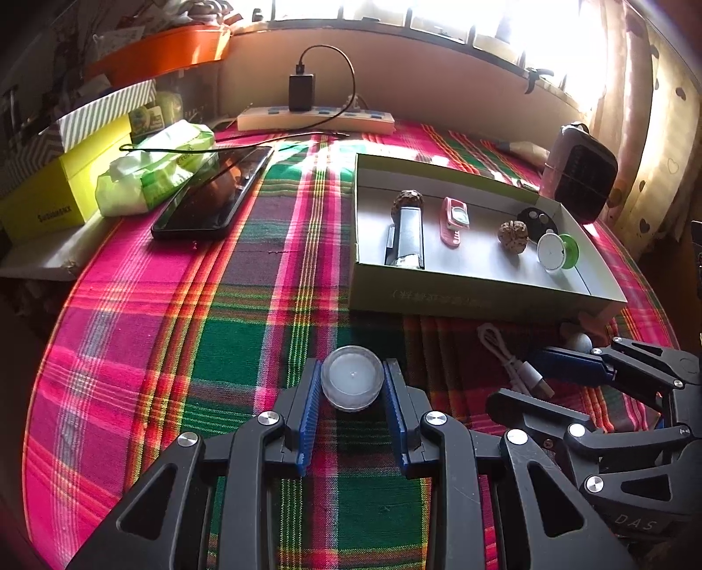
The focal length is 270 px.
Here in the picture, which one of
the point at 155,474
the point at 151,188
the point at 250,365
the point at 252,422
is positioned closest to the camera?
the point at 155,474

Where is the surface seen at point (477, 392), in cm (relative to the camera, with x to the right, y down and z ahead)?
(6.8, 5.1, 12.8)

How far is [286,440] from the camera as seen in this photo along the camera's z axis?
0.072 metres

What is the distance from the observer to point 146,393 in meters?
0.107

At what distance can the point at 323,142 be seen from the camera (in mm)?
322

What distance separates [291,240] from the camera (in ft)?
0.610

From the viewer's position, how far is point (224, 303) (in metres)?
0.147

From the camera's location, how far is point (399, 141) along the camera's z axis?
35.8 cm

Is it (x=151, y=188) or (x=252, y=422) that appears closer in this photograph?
(x=252, y=422)

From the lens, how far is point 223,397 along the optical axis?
11.4 centimetres

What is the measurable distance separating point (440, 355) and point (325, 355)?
0.062 meters

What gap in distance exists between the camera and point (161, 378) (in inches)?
4.47

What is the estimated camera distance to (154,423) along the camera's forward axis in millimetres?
98

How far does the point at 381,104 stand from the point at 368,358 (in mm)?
557

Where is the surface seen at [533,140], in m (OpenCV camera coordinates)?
(0.456, -0.393, 0.476)

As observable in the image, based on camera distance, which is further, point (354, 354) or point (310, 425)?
point (354, 354)

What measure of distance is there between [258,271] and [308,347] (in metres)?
0.063

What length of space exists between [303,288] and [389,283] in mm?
55

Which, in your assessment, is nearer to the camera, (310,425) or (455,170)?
(310,425)

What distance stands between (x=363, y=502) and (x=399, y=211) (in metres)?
0.173

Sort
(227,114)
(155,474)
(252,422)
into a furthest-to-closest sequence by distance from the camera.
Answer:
(227,114) → (252,422) → (155,474)

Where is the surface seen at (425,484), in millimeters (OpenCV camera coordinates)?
(33, 84, 97)

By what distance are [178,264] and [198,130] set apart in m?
0.191
